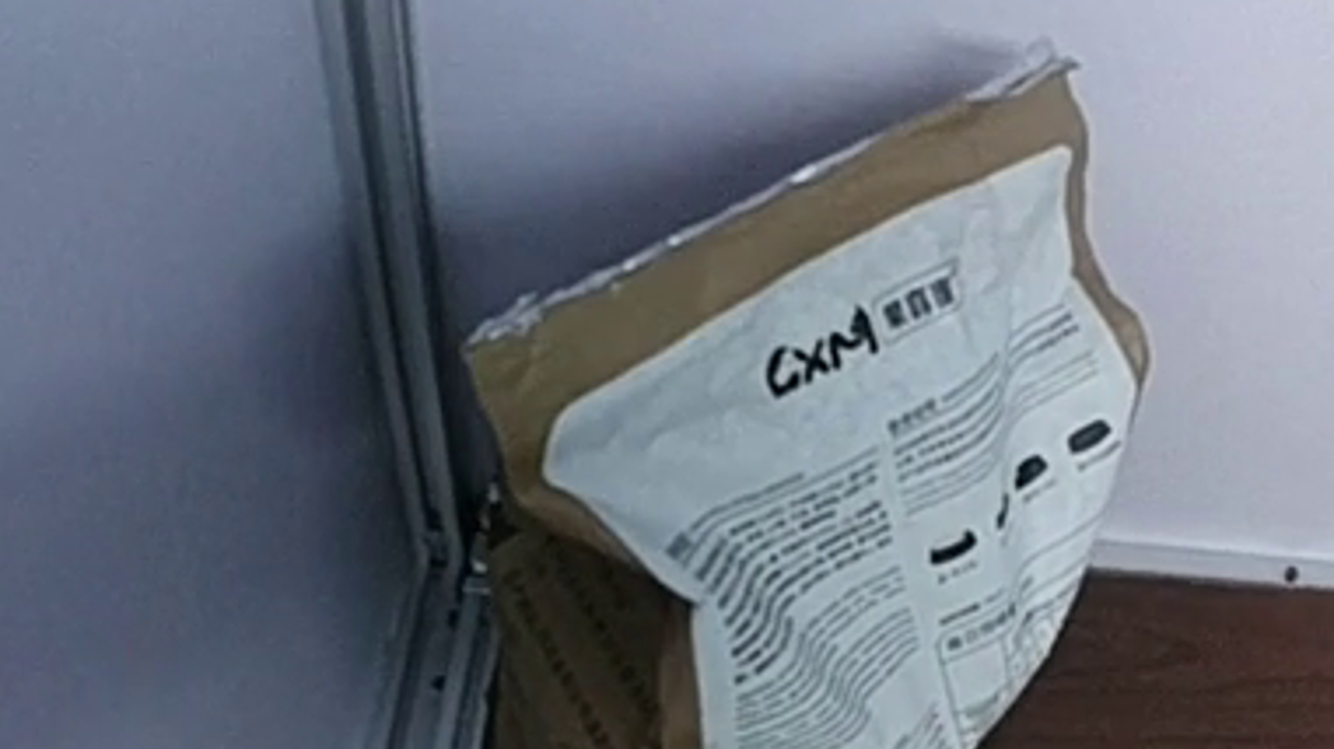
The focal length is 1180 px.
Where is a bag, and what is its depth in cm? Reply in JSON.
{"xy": [814, 439], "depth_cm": 35.2}
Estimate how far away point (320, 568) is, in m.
0.474
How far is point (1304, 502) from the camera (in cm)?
62.0
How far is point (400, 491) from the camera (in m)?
0.590
